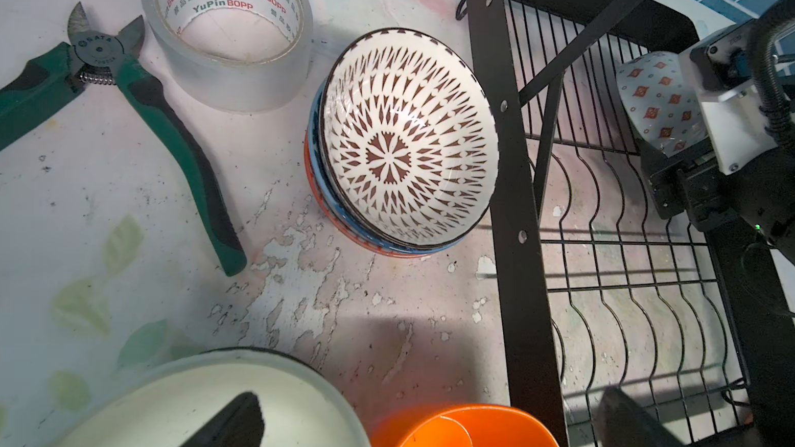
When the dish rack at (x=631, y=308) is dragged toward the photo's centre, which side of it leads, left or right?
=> left
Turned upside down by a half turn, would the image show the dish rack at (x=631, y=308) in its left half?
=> yes
